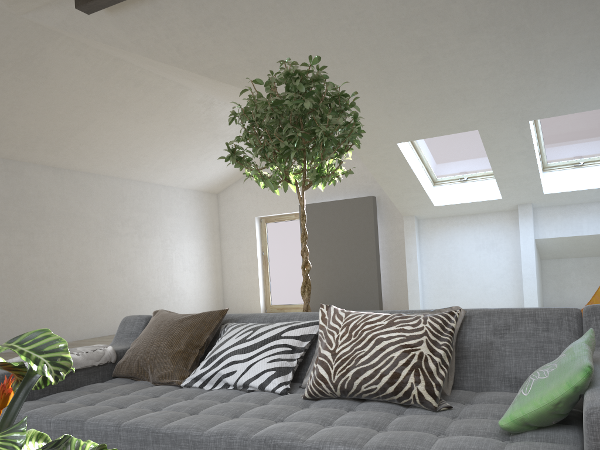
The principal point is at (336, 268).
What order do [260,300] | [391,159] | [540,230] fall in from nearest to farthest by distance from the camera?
[391,159] → [540,230] → [260,300]

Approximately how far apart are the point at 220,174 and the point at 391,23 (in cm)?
662

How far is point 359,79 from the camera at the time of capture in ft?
18.8

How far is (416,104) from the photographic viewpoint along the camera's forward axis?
6.02m

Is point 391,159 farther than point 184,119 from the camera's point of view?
No

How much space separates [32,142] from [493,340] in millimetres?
7606

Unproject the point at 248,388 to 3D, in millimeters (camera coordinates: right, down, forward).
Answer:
(-349, 482, 2079)

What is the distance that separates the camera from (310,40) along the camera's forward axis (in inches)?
207

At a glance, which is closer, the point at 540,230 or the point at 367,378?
the point at 367,378

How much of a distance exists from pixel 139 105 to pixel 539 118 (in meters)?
5.49

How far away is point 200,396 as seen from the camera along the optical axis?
2048 mm

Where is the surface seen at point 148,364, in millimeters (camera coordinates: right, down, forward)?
(-859, 440, 2384)

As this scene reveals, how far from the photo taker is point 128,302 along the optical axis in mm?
9332

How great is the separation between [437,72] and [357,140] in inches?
120

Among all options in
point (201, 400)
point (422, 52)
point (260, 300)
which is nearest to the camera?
point (201, 400)

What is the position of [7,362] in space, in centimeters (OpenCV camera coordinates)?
(-48, 14, 76)

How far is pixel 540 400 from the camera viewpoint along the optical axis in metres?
1.33

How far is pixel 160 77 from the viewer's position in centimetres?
718

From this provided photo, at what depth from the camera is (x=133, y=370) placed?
2437mm

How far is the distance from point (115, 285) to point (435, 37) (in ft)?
22.3

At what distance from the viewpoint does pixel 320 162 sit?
2663 millimetres

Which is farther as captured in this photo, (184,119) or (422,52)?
(184,119)

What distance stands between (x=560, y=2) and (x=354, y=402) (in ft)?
14.2
